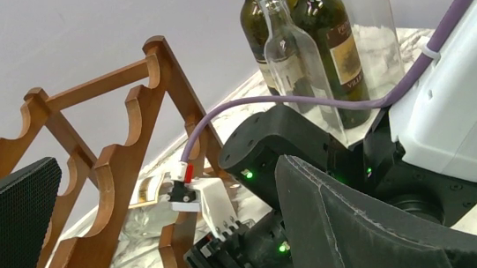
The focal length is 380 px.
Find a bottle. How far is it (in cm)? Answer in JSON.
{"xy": [317, 14], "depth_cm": 49.9}
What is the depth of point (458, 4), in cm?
20.1
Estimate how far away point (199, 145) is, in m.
0.497
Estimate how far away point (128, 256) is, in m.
0.586
